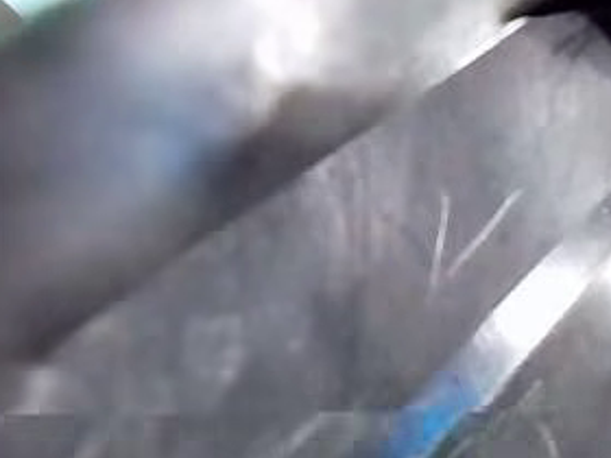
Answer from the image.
What's the distance to the spot at pixel (x=31, y=347) from the camera position?
Answer:
about 72 mm
From where the camera stands, is the spot at pixel (x=230, y=160) or the spot at pixel (x=533, y=114) closer?
Answer:
the spot at pixel (x=230, y=160)
Now find how far the spot at pixel (x=230, y=160) is from the spot at pixel (x=44, y=374).
Answer:
about 28 mm
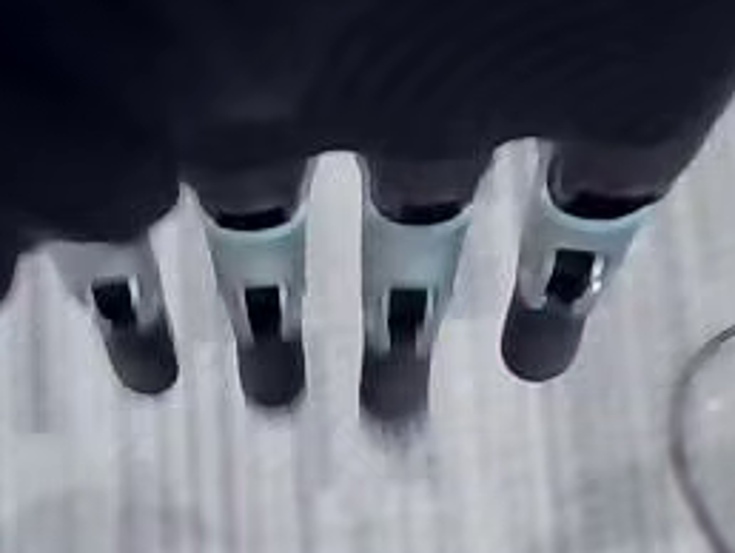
What's the distance to the spot at pixel (x=565, y=525) from the camera position?
Answer:
about 621 mm
From where the camera stands, is the spot at pixel (x=440, y=480) or the spot at pixel (x=380, y=152) closer?
Answer:
the spot at pixel (x=380, y=152)
Now find how far the spot at pixel (x=565, y=525) is from the spot at pixel (x=403, y=141).
Answer:
about 567 mm
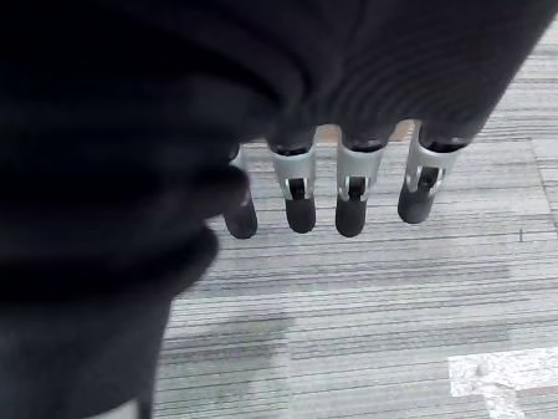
What's the distance to the spot at pixel (x=467, y=10) from the camera position?
Answer:
about 62 mm
From where the camera stands, is the spot at pixel (x=456, y=254) or the spot at pixel (x=292, y=157) closer?
Answer:
the spot at pixel (x=292, y=157)
Now find how far the spot at pixel (x=177, y=394) is from the spot at pixel (x=450, y=246).
Answer:
about 447 mm
